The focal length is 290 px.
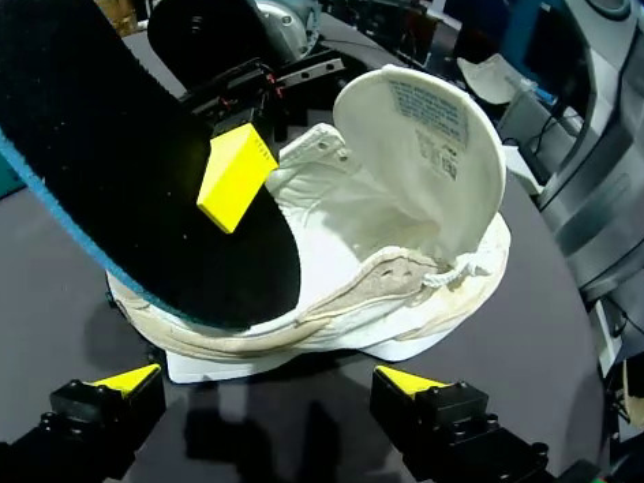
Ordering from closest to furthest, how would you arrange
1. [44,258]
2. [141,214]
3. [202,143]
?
[141,214] < [202,143] < [44,258]

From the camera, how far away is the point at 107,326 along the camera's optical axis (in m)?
0.17

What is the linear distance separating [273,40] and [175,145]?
11.5cm

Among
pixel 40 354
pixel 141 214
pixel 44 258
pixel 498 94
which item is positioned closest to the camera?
pixel 141 214

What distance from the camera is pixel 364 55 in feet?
1.64

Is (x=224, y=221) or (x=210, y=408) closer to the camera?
(x=224, y=221)

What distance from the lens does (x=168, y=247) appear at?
8.0cm

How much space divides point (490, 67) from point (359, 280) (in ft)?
8.15

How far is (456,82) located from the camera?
97.18 inches

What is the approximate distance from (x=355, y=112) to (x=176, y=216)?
0.271 ft

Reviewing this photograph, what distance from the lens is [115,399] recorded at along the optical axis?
0.06 m

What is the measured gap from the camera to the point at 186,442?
13.9cm

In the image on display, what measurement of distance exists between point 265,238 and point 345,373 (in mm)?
116

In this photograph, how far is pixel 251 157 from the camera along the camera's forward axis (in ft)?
0.35

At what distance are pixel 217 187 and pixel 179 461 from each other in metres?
0.17

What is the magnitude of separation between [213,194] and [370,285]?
2.69 inches

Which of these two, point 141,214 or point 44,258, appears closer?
point 141,214

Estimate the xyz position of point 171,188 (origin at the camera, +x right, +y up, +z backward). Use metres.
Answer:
(-0.048, 0.018, -0.083)

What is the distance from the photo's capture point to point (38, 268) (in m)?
0.17

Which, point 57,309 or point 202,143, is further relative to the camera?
point 57,309

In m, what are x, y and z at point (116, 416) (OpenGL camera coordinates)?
(-0.057, -0.050, -0.055)

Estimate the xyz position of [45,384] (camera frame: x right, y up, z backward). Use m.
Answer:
(-0.215, -0.109, -0.126)

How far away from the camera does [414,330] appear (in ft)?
0.53
